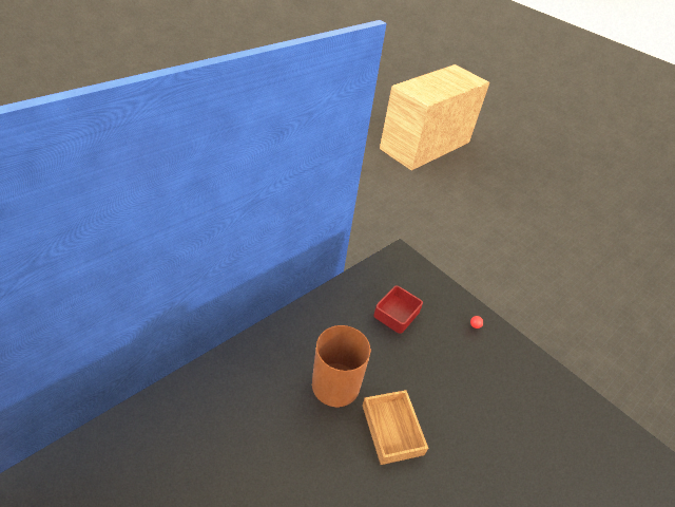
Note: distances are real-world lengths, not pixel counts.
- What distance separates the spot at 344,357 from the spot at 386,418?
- around 13 cm
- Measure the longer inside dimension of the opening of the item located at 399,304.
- around 8 cm
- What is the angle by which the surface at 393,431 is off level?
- around 0 degrees
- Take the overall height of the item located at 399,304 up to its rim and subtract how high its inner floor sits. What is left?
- around 3 cm
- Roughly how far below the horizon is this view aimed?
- around 44 degrees
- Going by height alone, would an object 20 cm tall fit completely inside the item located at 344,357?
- no
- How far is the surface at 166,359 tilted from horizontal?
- around 90 degrees
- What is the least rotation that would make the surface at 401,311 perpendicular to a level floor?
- around 90 degrees
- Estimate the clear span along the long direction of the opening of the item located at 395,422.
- around 10 cm
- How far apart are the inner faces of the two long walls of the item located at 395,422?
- around 7 cm
